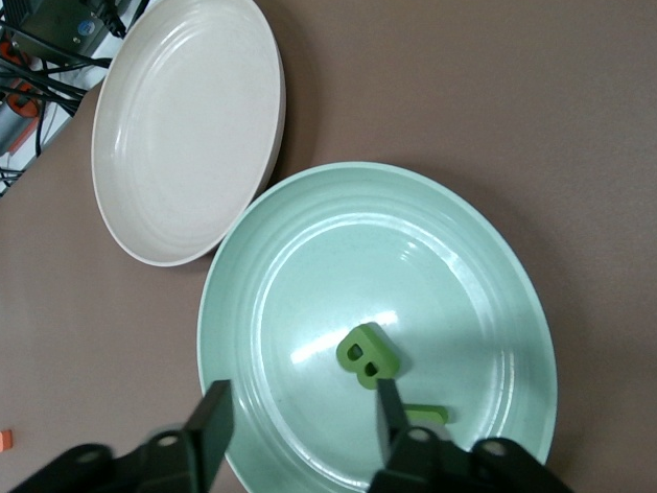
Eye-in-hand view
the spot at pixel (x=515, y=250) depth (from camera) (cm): 19
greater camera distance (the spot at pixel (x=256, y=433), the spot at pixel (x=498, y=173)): spot at pixel (x=256, y=433)
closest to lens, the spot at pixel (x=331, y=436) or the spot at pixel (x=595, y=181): spot at pixel (x=595, y=181)
